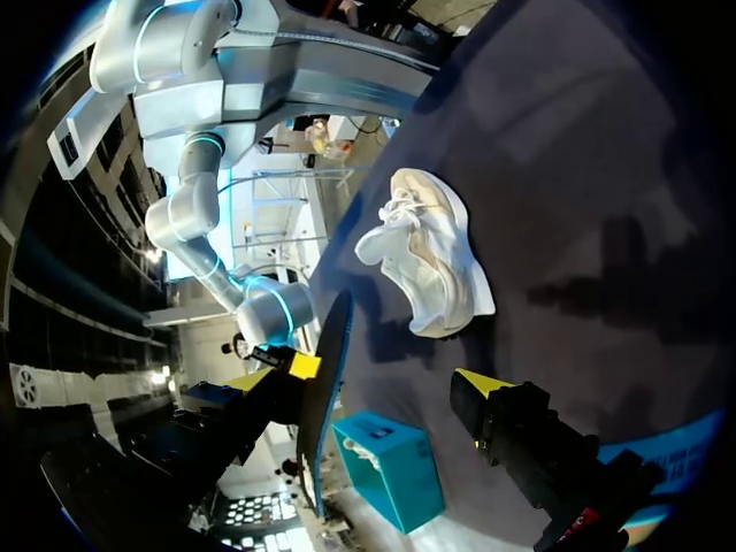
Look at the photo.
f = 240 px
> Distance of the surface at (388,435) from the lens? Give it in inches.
20.8in
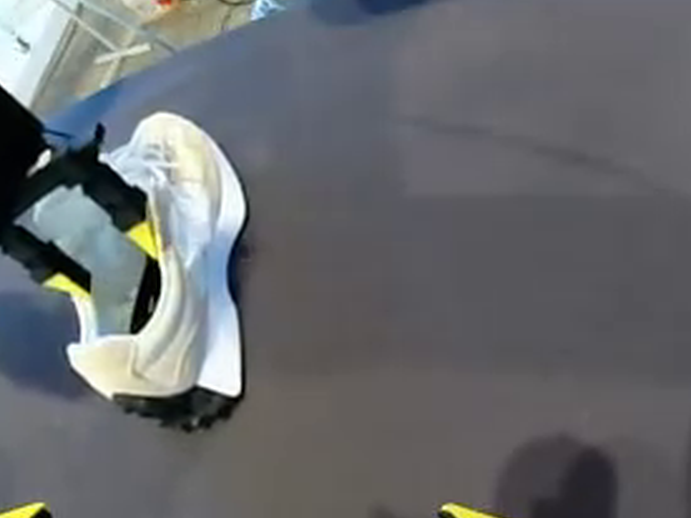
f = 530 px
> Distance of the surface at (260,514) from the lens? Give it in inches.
13.1in
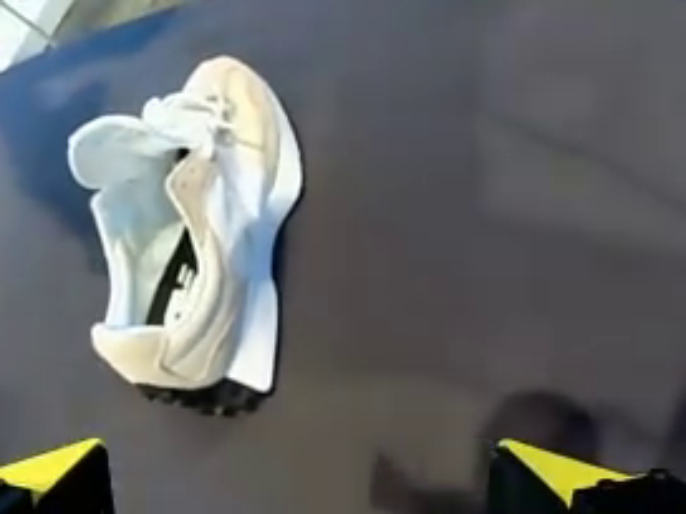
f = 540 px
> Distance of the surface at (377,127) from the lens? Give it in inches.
16.0in
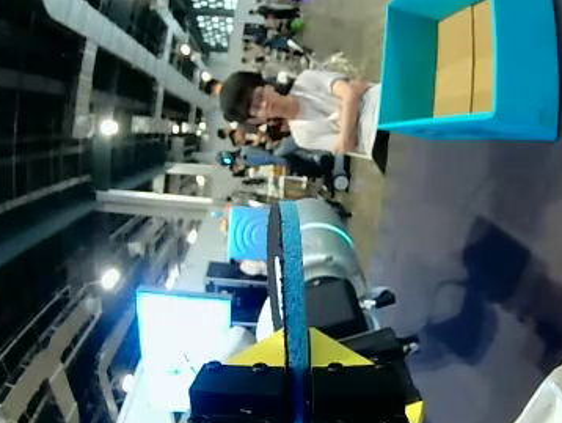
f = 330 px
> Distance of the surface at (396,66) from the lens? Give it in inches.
25.0in
